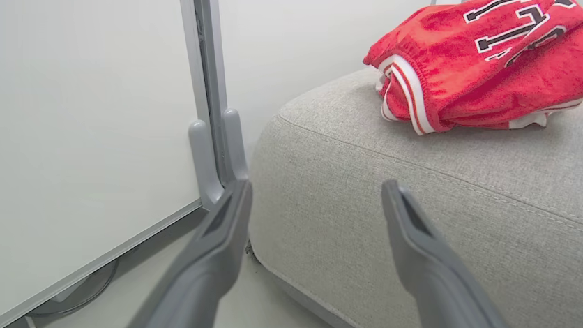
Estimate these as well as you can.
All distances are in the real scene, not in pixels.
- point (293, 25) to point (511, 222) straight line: 63.7 cm
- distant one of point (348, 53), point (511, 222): Point (348, 53)
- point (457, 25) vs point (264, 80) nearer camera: Point (457, 25)
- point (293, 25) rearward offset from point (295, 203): 36.0 cm
